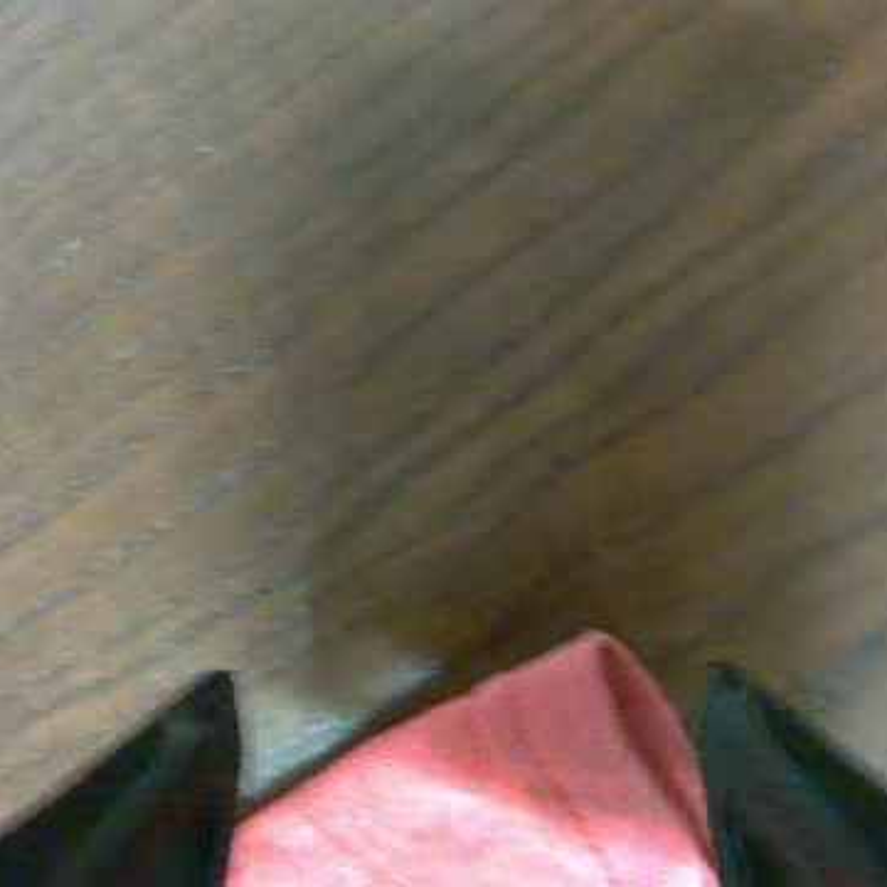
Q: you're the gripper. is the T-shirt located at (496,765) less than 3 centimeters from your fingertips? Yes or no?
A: yes
